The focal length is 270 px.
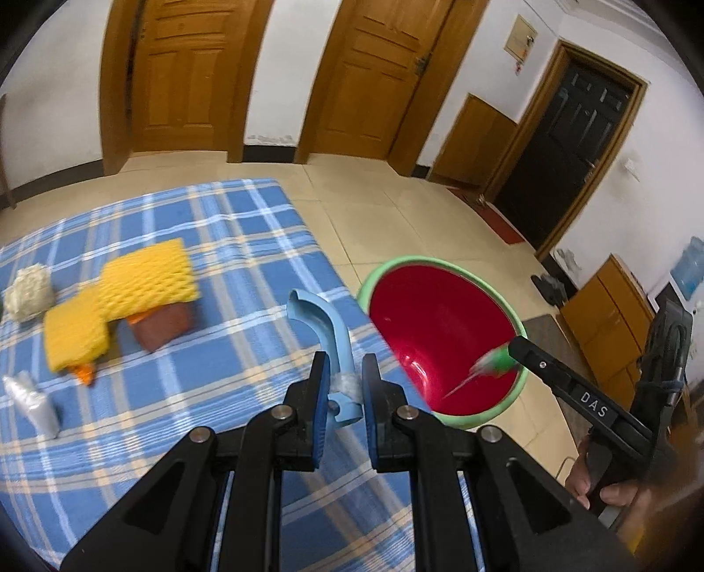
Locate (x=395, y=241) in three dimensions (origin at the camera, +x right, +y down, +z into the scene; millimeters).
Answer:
(243, -260, 1381)

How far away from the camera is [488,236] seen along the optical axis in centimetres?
183.0

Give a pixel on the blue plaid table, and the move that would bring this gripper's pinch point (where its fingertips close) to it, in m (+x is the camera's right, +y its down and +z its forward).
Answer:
(220, 247), offset (-0.137, -0.082, 0.133)

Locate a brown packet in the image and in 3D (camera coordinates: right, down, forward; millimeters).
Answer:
[165,326], at (-138, 26, 168)

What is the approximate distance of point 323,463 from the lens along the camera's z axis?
0.160 metres

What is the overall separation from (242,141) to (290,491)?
175.9 cm

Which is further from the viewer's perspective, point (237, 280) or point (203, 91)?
point (203, 91)

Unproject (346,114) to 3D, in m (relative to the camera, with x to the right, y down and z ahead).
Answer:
(-0.017, -1.310, 1.695)

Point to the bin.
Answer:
[370, 282]

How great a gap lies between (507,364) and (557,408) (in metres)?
1.254

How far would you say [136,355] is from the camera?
164 mm

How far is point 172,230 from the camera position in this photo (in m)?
0.259

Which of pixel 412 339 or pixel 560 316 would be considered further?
pixel 560 316

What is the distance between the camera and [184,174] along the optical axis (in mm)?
1283

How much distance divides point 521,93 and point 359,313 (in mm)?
2677

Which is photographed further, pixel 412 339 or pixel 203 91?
pixel 203 91

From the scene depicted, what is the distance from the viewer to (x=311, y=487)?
14.6cm

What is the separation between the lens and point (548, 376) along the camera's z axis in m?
0.149

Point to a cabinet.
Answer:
(612, 308)

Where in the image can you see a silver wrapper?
(33, 403)

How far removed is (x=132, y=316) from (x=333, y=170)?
181.2cm

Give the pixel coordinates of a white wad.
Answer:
[31, 288]

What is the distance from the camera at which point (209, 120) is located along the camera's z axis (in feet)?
4.505
